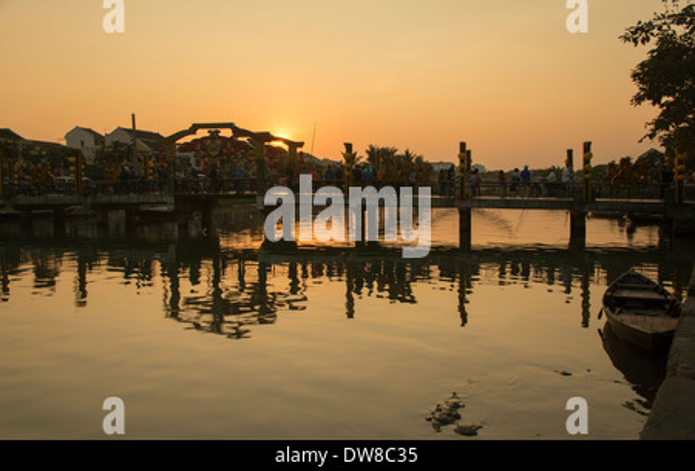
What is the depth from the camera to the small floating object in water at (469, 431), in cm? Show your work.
Edges: (453, 428), (481, 428)
Physical size across the view ~ 37.6 cm
Size in pixels = 481 - 453 = 28 px
Focal length ~ 620 px
Distance = focal length * physical size / size in pixels = 620 * 37.6 / 28 = 832.6 cm
